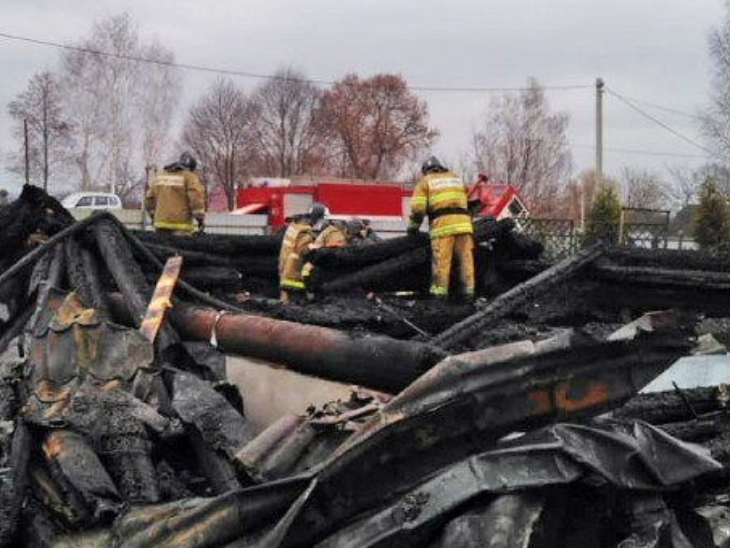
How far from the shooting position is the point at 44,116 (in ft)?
169

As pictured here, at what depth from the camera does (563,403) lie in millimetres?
4295

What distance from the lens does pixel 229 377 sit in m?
6.54

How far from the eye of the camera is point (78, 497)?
4.71 m

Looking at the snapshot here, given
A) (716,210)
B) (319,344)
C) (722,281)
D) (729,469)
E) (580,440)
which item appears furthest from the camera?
(716,210)

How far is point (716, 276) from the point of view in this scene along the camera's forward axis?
7.66 meters

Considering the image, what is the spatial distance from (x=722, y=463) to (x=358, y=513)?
5.76 ft

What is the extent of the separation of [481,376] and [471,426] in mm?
198

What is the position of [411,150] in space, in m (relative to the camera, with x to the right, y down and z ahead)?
(2.34, -6.26, 54.89)

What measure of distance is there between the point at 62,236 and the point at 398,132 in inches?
1844

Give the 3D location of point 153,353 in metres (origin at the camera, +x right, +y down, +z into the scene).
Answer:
(-1.25, 0.47, 6.32)

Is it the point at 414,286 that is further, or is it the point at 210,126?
the point at 210,126

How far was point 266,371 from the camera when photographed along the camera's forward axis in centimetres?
632

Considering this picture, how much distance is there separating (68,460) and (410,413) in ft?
5.86

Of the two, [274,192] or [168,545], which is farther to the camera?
[274,192]

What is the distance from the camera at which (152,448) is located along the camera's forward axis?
5264 mm

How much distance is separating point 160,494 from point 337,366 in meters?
1.25

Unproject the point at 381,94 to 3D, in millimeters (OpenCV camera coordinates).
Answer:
(783, -9049, 54404)

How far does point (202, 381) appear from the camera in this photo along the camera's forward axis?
6.04 meters

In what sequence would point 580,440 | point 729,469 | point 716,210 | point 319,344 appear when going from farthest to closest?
point 716,210
point 319,344
point 729,469
point 580,440

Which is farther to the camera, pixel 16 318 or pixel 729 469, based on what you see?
pixel 16 318

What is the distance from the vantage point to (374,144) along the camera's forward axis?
54.9 meters

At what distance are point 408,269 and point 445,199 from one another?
2.74 ft
